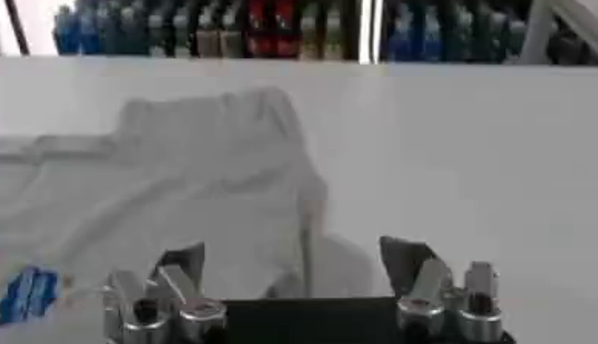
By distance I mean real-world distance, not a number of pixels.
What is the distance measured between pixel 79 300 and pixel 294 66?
390 mm

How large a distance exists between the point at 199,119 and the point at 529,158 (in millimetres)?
323

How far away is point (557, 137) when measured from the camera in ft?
1.639

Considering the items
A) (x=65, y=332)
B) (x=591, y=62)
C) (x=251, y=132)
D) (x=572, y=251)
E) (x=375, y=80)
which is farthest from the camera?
(x=591, y=62)

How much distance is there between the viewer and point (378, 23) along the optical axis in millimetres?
1245

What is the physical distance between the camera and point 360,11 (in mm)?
1232

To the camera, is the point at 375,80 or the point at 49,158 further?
the point at 375,80

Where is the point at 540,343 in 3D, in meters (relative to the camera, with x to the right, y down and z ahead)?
(0.145, 0.103, 0.315)

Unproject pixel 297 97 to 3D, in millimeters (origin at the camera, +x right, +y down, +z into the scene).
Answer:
(-2, -83, 567)

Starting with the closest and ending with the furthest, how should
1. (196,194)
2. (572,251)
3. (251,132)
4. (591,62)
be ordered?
(572,251), (196,194), (251,132), (591,62)

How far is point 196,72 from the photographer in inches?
24.30

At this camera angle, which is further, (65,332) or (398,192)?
(398,192)

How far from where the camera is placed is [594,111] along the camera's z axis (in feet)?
1.767

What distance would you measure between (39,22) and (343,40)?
1.440 m

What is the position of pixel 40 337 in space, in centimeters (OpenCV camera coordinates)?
(-16.0, 10.2, 31.4)

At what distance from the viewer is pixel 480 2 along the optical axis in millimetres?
1392

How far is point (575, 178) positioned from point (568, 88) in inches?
7.18

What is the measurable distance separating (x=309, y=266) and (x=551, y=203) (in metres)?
0.209

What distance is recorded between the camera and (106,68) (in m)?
0.635

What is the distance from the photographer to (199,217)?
40.4 cm

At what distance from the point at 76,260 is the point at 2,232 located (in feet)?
0.243

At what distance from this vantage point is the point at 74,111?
544mm

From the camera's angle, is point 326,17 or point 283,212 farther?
point 326,17
